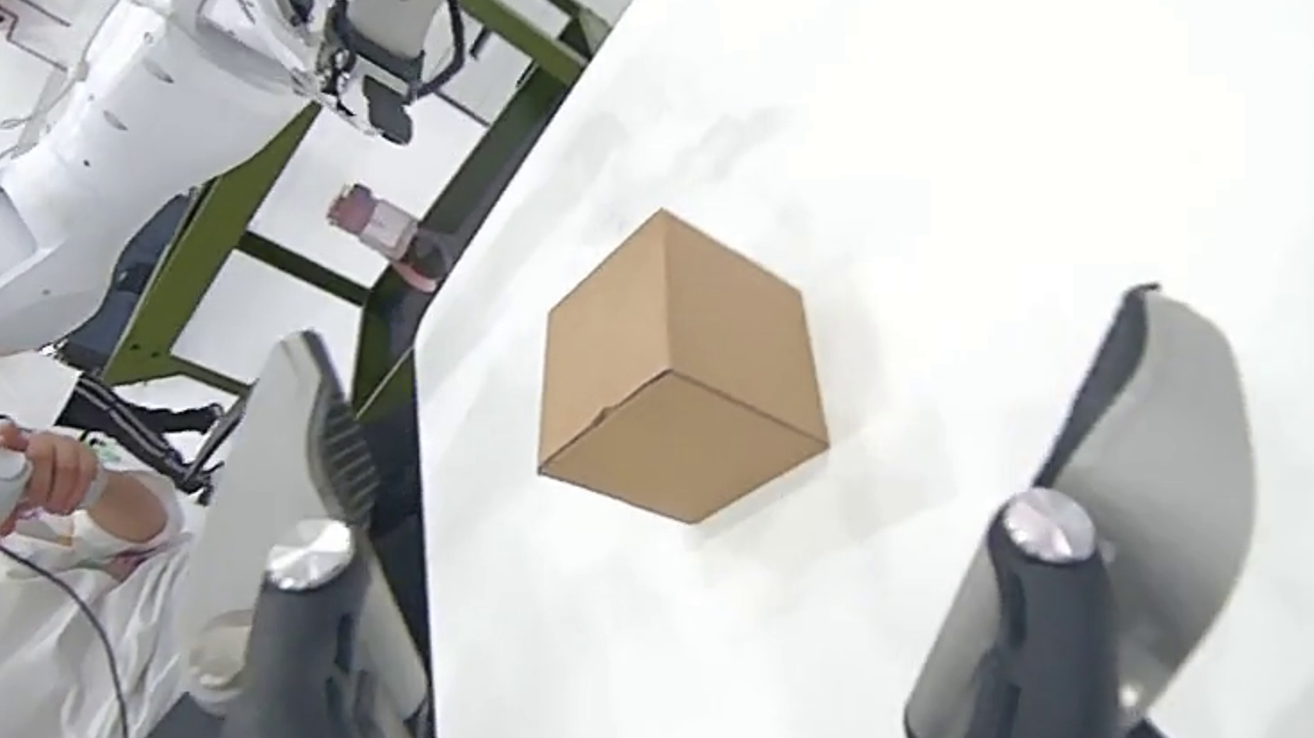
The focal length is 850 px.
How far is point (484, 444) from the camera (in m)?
0.57
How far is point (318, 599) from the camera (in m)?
0.08
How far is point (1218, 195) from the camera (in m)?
0.24
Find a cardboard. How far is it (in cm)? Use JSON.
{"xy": [680, 385], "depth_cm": 29.6}
